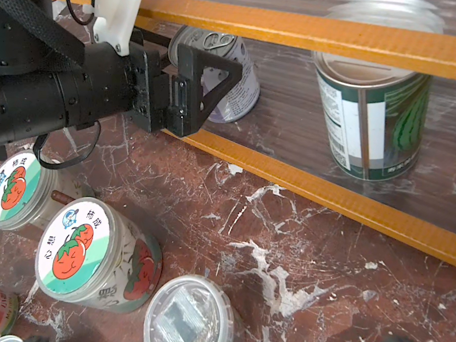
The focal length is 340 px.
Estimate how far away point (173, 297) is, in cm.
27.0
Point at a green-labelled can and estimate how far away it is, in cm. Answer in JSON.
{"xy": [374, 97], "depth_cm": 20.9}
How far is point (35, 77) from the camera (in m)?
0.237
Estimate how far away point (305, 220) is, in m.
0.320
